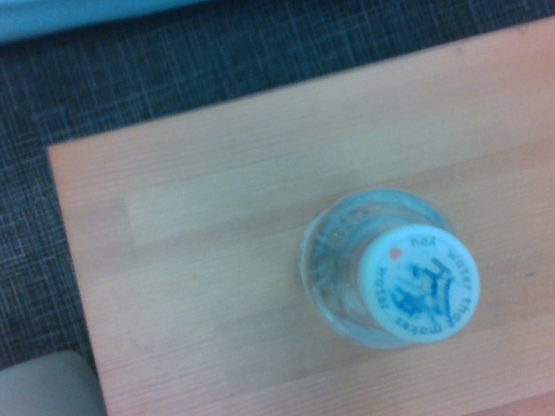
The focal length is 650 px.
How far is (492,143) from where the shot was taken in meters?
0.372

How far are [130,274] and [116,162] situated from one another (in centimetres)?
6.4

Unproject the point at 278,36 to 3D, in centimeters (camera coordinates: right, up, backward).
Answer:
(0.1, 24.0, -90.3)

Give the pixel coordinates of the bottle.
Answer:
(387, 278)

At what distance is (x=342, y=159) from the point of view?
1.219 ft

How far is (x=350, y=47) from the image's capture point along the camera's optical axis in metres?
0.905

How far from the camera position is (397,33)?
90.8 centimetres

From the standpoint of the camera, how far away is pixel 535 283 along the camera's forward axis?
14.54 inches

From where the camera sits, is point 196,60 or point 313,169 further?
point 196,60

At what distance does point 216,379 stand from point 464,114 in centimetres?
20.5

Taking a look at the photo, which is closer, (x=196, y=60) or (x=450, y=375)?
(x=450, y=375)

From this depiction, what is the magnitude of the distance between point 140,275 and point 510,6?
752mm

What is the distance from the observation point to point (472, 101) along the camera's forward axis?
373 mm

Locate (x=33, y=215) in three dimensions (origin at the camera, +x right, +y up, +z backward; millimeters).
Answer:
(-325, -10, -886)

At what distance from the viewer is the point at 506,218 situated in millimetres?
371

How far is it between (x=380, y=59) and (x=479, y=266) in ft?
1.936

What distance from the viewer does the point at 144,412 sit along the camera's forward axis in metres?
0.363
